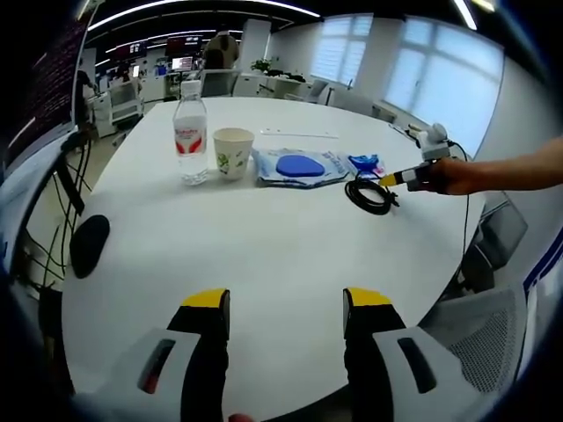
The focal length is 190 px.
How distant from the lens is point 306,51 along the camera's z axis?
3.415 m

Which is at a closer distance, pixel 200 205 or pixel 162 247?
pixel 162 247

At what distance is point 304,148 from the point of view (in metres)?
0.484

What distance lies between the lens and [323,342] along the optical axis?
15.6cm

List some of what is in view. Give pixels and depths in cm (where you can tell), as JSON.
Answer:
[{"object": "clear water bottle", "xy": [190, 132]}, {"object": "coiled black cable", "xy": [369, 195]}, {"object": "paper cup", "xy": [233, 154], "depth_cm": 28.0}, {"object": "flat clear packet", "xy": [299, 167]}]

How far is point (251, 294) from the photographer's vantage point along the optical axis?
7.29 inches

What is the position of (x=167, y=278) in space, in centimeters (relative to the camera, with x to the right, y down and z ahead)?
(-13.7, 7.9, 17.1)

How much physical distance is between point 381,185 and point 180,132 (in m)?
0.409

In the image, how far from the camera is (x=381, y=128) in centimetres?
104.6

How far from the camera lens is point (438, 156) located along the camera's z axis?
10.34 inches

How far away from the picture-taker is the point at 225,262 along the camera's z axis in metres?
0.206

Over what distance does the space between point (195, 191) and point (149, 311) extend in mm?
204

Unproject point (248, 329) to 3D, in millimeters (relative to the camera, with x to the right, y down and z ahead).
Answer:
(-39, 120, 156)

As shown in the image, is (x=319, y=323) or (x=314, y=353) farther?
(x=319, y=323)

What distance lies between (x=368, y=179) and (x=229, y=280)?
35.8cm

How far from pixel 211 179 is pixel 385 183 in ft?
1.146

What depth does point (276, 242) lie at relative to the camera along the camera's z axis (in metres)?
0.244

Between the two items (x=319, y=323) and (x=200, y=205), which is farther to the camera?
(x=200, y=205)
